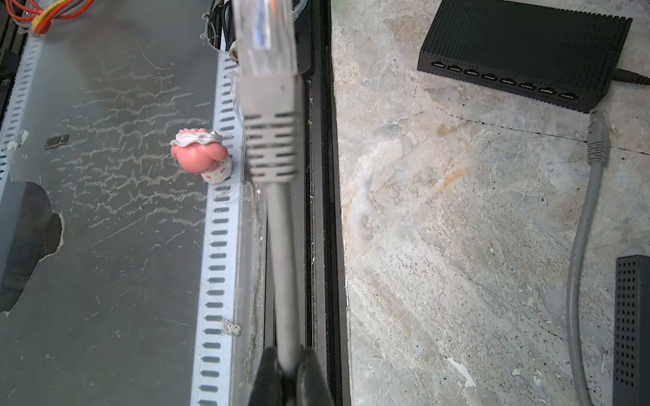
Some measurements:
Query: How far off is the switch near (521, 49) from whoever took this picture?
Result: It's about 279 mm away.
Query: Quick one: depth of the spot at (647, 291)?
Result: About 231 mm.
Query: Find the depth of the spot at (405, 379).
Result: Looks like 267 mm.
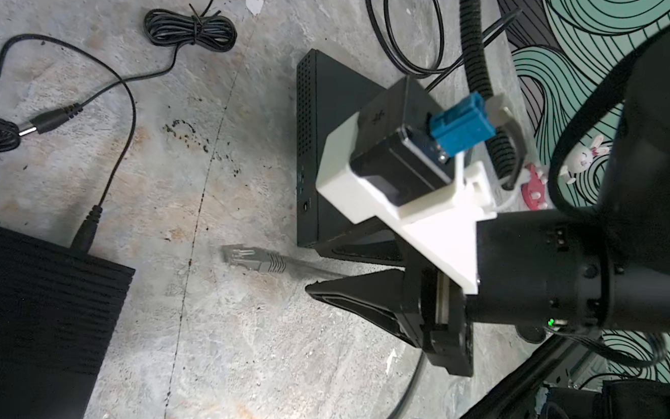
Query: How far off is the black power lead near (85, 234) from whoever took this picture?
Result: It's about 168 mm away.
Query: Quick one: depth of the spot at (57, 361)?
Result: About 141 mm.
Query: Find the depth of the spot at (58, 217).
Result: Looks like 176 mm.
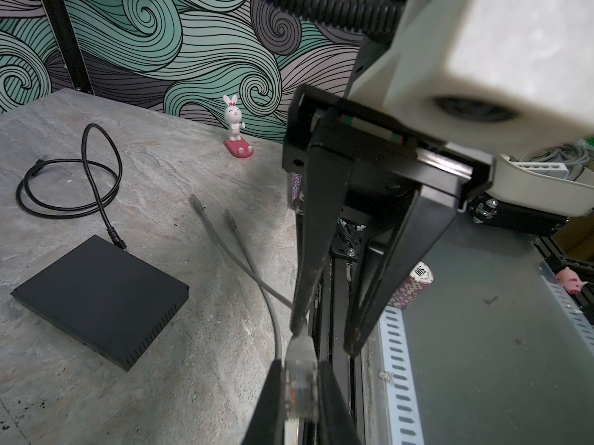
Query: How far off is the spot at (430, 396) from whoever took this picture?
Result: It's about 312 mm away.
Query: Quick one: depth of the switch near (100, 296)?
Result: About 297 mm.
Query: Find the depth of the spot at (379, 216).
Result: Looks like 146 mm.
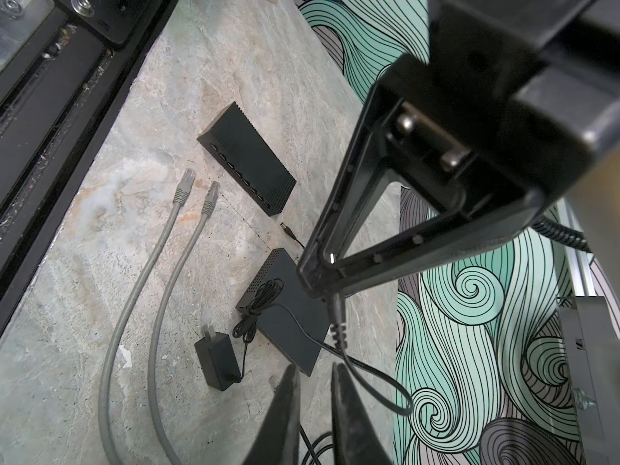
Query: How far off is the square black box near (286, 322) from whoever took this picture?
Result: It's about 376 mm away.
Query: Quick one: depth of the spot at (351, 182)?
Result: About 101 mm.
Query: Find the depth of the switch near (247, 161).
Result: Looks like 353 mm.
